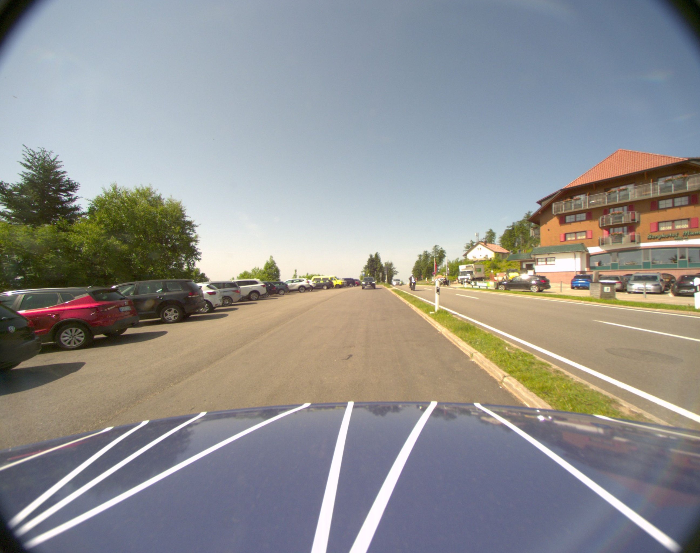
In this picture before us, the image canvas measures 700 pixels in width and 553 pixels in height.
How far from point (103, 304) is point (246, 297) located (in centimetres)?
1183

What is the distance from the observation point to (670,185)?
30.5 m

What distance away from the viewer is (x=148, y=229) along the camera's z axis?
19157 mm

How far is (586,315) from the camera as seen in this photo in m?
9.20

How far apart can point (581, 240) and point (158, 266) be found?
54155mm

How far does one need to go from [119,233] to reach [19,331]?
1924 centimetres

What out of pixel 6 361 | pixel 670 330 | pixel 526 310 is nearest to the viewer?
pixel 6 361

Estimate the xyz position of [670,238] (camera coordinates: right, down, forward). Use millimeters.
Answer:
(40943, -5272, 31583)

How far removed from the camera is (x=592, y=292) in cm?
1270

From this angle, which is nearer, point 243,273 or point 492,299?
point 492,299

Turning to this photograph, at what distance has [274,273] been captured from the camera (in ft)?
113

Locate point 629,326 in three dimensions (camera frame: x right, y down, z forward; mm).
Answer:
(8123, 1391, 7193)

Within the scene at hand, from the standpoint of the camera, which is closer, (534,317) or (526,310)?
(534,317)

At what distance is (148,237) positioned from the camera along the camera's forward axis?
61.9ft

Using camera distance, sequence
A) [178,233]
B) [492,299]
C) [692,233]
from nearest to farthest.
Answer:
[492,299] < [178,233] < [692,233]

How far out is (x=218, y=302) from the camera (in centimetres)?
1246

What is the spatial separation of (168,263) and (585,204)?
174 feet

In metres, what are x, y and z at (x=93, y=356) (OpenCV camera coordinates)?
(-6.17, 1.84, 5.87)

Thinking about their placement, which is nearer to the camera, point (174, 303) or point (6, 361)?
point (6, 361)

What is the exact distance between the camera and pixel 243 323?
9.56 meters

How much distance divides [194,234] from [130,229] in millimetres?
3852

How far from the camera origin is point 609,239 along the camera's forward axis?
35.0 m

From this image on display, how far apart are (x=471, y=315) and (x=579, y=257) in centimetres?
4128
